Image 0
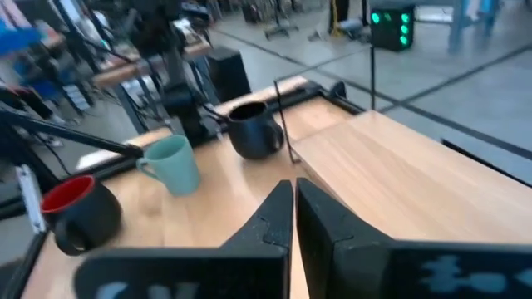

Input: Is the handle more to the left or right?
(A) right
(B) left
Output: (B)
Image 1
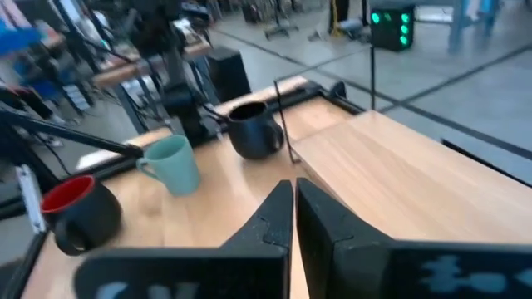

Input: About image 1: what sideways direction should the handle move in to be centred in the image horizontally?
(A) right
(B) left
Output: (A)
